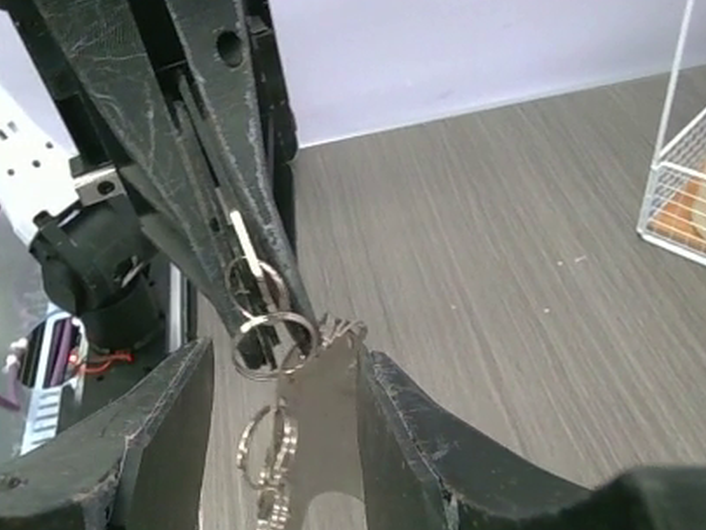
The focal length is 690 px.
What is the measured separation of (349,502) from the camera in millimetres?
453

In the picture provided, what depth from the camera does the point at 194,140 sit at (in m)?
0.176

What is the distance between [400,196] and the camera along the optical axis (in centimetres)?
67.7

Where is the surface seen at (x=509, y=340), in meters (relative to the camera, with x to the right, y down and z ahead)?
(0.120, 0.059, 0.538)

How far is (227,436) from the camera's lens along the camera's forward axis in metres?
0.500

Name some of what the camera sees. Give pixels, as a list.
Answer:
- keys (323, 428)

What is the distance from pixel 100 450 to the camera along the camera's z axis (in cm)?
8.3

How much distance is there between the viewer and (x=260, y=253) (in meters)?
0.178

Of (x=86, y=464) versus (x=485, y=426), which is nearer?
(x=86, y=464)

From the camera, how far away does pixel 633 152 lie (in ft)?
2.251

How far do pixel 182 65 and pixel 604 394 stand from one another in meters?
0.413

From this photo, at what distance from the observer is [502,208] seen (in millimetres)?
649

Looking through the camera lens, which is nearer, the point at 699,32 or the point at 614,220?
the point at 614,220

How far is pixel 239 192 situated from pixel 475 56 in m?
0.680

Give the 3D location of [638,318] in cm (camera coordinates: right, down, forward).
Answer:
(21.8, 4.1, 54.2)

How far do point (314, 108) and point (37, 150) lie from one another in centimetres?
39.7

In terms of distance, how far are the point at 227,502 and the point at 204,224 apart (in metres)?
0.339

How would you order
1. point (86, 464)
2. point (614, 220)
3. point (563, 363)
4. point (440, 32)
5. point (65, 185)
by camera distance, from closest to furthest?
1. point (86, 464)
2. point (65, 185)
3. point (563, 363)
4. point (614, 220)
5. point (440, 32)
